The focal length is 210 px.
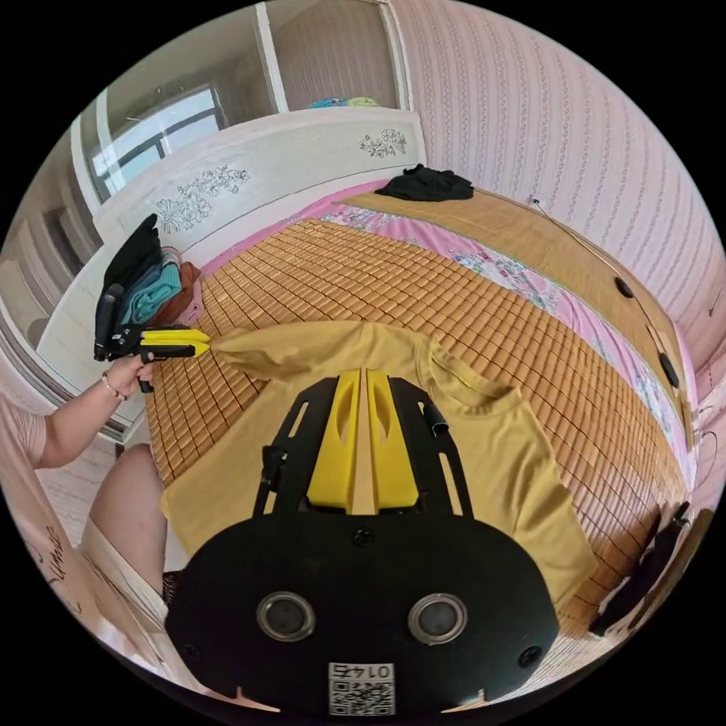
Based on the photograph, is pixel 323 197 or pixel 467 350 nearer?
pixel 467 350

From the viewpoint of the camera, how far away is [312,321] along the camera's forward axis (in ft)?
1.277

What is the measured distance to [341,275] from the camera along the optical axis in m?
0.459

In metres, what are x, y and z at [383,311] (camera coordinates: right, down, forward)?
(0.033, -0.111, 0.386)

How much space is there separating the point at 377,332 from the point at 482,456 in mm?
253

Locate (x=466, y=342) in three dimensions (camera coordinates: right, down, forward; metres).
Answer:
(0.171, -0.048, 0.333)

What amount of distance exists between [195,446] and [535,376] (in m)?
0.589

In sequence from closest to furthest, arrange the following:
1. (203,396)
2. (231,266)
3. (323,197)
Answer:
(203,396), (231,266), (323,197)

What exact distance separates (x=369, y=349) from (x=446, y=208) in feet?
2.457

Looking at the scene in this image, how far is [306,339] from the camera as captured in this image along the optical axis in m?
0.370

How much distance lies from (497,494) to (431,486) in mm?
248

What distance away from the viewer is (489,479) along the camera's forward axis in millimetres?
227

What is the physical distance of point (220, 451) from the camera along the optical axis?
10.85 inches

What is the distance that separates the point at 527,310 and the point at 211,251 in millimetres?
1062

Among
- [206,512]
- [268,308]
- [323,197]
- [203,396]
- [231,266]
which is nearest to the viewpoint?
[206,512]

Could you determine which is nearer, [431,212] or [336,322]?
[336,322]

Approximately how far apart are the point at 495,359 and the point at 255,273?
632 millimetres

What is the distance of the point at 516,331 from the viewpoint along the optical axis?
33.4 centimetres

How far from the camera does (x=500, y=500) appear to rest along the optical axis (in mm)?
210

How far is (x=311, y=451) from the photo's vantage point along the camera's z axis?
72 mm

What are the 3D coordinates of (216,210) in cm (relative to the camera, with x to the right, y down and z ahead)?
(-57.0, -61.6, 55.3)

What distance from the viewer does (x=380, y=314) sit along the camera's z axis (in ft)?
1.251

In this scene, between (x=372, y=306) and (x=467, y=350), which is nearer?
(x=467, y=350)
